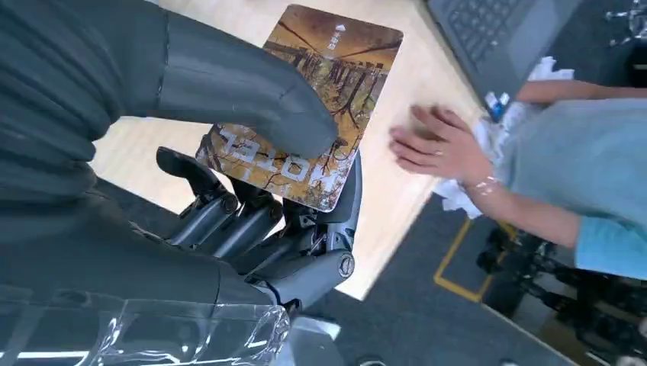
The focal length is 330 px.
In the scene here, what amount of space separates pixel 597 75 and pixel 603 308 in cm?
149.0

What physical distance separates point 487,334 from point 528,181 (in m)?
2.278

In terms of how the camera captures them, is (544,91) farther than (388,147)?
Yes

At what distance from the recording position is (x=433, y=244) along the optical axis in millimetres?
1861

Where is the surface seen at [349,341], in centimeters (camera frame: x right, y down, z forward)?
(13.2, 81.6, 172.2)

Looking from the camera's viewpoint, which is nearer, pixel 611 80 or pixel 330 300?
pixel 330 300

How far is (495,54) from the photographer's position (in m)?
0.481

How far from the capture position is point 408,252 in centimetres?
176.1

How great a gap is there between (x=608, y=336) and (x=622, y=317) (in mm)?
118

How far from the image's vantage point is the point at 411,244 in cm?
175.8

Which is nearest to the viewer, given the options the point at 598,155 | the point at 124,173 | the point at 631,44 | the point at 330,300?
the point at 124,173

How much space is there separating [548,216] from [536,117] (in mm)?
294

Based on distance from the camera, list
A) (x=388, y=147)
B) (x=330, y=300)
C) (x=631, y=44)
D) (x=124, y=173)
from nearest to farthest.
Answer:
1. (x=124, y=173)
2. (x=388, y=147)
3. (x=330, y=300)
4. (x=631, y=44)

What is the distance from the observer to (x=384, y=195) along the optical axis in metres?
0.470

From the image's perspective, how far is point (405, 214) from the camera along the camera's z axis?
0.505m

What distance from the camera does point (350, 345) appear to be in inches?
68.32

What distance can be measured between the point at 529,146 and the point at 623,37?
7.382ft

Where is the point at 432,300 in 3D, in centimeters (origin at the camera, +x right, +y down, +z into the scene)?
(66.8, 70.1, 201.4)

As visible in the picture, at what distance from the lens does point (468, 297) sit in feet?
7.350

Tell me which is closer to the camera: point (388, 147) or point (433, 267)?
point (388, 147)

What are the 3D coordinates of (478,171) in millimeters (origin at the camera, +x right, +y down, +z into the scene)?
(240, -21, 510)

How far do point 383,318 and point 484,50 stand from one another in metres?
1.639

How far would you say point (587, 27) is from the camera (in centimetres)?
194.7
